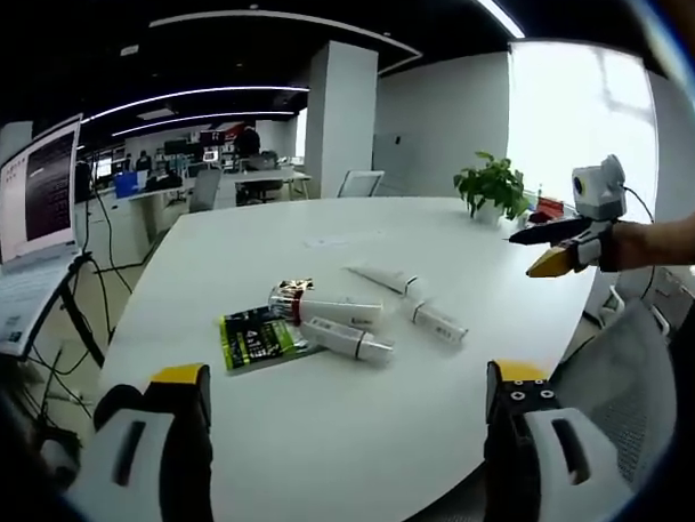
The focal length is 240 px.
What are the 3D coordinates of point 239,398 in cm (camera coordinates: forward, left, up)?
(22.0, 12.2, -15.5)

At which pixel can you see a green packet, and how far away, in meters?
(255, 337), 0.309 meters

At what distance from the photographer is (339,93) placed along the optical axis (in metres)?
2.468

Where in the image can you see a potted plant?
[490, 189]

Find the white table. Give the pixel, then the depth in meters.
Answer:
[322,441], 0.186 meters

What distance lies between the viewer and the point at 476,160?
7.751ft

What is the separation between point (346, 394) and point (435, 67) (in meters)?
3.772

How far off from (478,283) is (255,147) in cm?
438.5

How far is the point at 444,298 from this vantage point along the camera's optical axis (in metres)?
0.426

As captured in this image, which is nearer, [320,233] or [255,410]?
[255,410]

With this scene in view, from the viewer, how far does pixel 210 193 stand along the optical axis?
5.736 feet

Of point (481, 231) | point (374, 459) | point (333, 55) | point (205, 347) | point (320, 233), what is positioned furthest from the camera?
point (333, 55)

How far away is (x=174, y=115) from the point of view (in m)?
4.000

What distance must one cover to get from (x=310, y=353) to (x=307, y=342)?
0.059ft

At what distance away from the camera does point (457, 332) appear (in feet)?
0.999

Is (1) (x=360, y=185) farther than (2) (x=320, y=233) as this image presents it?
Yes

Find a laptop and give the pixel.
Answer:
(37, 194)

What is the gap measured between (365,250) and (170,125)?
22.247 feet

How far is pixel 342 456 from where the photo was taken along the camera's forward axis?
0.171 m

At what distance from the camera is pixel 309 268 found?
0.515 m

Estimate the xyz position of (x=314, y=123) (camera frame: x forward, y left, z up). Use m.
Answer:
(2.764, 0.436, 1.781)
